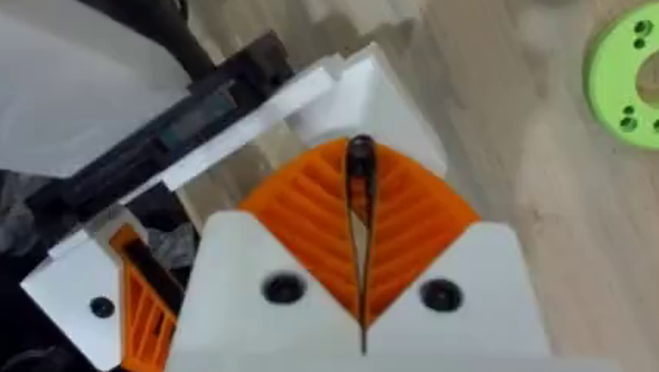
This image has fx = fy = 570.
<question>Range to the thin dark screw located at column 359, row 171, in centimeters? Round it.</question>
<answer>roughly 19 centimeters</answer>
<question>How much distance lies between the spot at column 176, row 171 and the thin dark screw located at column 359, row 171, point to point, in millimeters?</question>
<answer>roughly 65 millimeters</answer>
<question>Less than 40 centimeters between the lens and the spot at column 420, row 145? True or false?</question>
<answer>true</answer>
